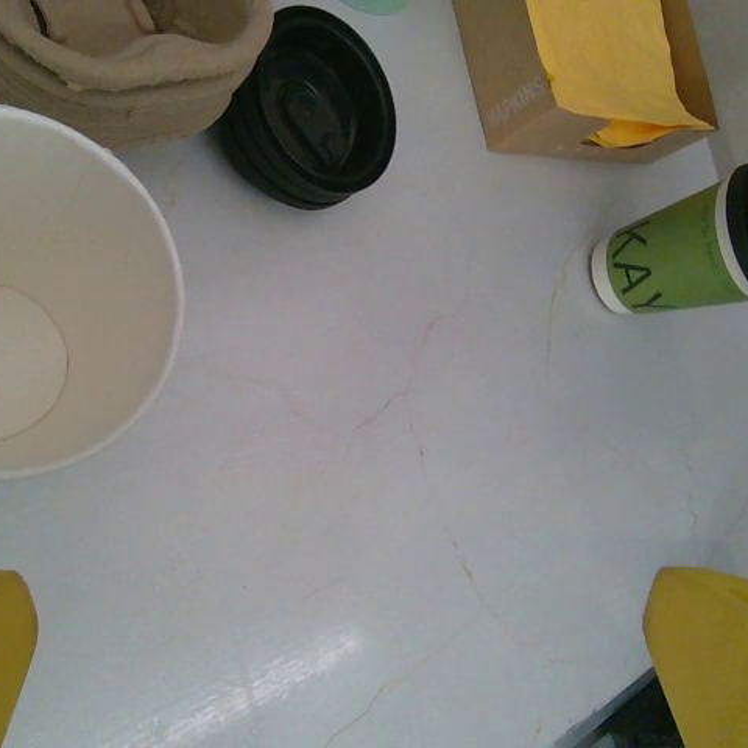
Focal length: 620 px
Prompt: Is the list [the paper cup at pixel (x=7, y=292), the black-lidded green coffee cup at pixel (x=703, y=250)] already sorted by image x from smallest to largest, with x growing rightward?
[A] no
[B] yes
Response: B

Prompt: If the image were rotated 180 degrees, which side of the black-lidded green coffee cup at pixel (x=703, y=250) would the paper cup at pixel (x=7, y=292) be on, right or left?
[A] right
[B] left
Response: A

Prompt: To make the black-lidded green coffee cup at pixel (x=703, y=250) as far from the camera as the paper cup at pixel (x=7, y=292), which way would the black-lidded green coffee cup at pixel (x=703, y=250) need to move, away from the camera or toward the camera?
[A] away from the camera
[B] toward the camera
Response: B

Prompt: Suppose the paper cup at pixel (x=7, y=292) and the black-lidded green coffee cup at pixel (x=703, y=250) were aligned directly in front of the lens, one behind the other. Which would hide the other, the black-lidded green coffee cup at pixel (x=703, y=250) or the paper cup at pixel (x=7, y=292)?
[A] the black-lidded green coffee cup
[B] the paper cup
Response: B

